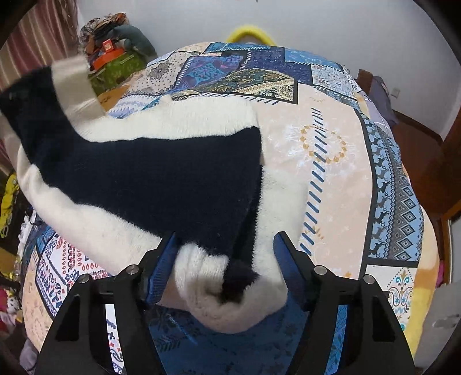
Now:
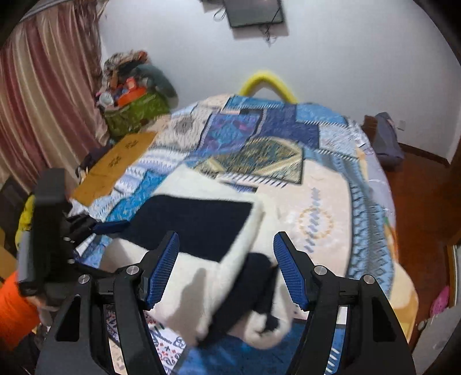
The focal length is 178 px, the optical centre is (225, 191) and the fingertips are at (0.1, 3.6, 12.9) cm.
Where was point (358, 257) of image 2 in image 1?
[383, 193]
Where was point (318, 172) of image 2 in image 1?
[317, 94]
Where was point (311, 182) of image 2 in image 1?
[309, 102]
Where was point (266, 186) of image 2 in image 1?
[253, 102]
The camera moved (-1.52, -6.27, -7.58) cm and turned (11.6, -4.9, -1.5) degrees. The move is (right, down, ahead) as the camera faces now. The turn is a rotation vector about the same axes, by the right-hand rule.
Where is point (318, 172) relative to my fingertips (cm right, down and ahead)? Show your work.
In image 1: (317, 94)
Lens distortion: too large to triangulate
Depth by eye ≈ 30.7 cm
Right of the camera ≈ 17.9 cm
Down from the camera ≈ -3.7 cm
From the fingertips = (right, down, depth) − fingertips = (17.9, -3.7, 30.7) − (0.1, 3.6, 12.9) = (17.8, -7.3, 17.8) cm
Is that point where the fingertips would close? no
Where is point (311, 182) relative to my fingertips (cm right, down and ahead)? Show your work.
In image 1: (309, 102)
Lens distortion: too large to triangulate
Depth by eye ≈ 29.4 cm
Right of the camera ≈ 15.6 cm
Down from the camera ≈ -1.7 cm
From the fingertips = (right, down, depth) − fingertips = (15.6, -1.7, 29.4) − (0.1, 3.6, 12.9) = (15.5, -5.3, 16.5) cm
Is that point where the fingertips would close? no
